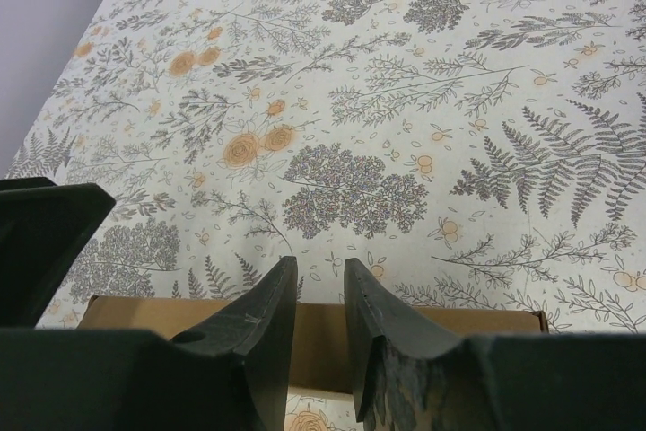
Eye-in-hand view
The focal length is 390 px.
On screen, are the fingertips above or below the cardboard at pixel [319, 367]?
Above.
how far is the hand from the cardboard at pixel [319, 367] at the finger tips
About 38mm.
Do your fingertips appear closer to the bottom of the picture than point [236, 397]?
No.
